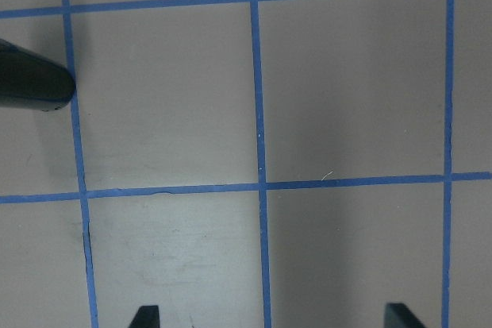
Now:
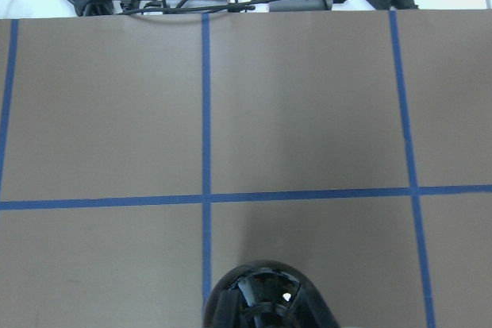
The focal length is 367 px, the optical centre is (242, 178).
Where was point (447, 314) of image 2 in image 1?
[273, 107]
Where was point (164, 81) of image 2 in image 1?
out of view
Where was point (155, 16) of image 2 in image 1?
out of view
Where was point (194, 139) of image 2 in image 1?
out of view
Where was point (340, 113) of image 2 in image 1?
out of view
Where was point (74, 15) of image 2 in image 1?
out of view
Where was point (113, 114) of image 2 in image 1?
out of view
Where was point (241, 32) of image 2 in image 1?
out of view
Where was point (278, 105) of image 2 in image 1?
out of view
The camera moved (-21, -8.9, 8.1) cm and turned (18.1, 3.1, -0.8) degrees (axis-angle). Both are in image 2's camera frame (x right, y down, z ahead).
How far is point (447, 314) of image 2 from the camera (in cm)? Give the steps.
In image 1: (273, 107)
Lens distortion: small
Corrected for the turn = (273, 107) rotated by (-18.1, -3.1, 0.8) degrees = (253, 224)
Disparity in x = 253 − 447 = -194 px
Pixels from centre = 253 − 242 = 11 px
Depth = (focal length × move right − pixels from centre × move ahead) / disparity = (367 × (-21) − 11 × 8.1) / (-194) = (-7707 − 89.1) / (-194) = -7796.1 / (-194) = 40.2 cm
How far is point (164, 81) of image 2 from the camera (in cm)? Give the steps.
In image 1: out of view, so can't triangulate
Depth by eye ≈ 45.2 cm
